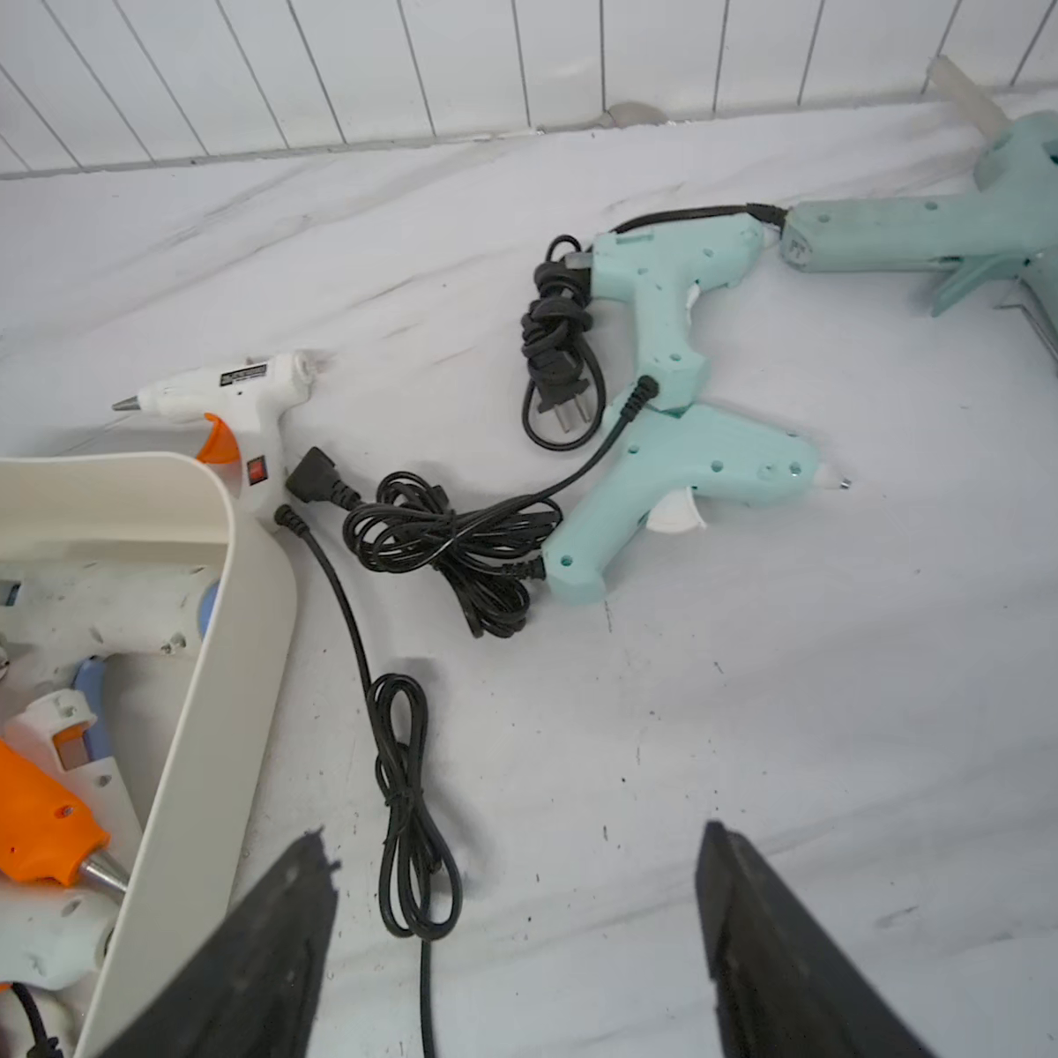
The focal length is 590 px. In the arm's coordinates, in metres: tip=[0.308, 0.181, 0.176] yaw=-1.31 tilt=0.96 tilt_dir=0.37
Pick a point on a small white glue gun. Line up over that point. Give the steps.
Small white glue gun: pixel (236, 393)
Where the gripper would land: (589, 868)
Gap right in the picture ≈ -0.193 m
Gap up in the picture ≈ 0.227 m
Picture right, in the arm's axes = (cos(yaw), sin(yaw)) = (cos(-1.31), sin(-1.31)) = (0.258, -0.966)
Picture up, in the arm's axes = (-sin(yaw), cos(yaw)) = (0.966, 0.258)
Move = gap right × picture right + gap up × picture up = -0.193 × (0.258, -0.966) + 0.227 × (0.966, 0.258) = (0.169, 0.245) m
Target = tip + move = (0.308, 0.181) + (0.169, 0.245) = (0.477, 0.426) m
Distance to move = √(0.169² + 0.245²) = 0.298 m
Already lined up (within 0.02 m)? 0.298 ≥ 0.02, so no
